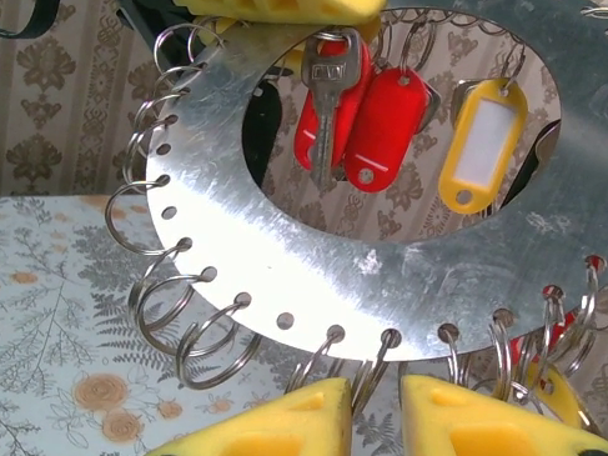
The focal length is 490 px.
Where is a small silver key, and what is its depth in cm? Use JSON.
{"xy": [327, 75], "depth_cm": 15.7}
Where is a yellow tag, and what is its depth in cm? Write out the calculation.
Location: (491, 120)
Edge pixels: (455, 210), (506, 82)
Size in the image = sqrt((506 - 455)**2 + (210 - 82)**2) = 138 px
Real size ~ 4.7 cm
Depth = focal length * real size / size in the image = 490 * 4.7 / 138 = 16.7 cm
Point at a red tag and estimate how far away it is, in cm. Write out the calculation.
Location: (395, 101)
Edge pixels: (358, 188), (409, 70)
Size in the image = sqrt((409 - 358)**2 + (188 - 70)**2) = 129 px
Real size ~ 4.7 cm
Depth = focal length * real size / size in the image = 490 * 4.7 / 129 = 17.9 cm
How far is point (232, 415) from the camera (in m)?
0.427
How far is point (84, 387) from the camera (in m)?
0.397
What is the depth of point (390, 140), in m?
0.177
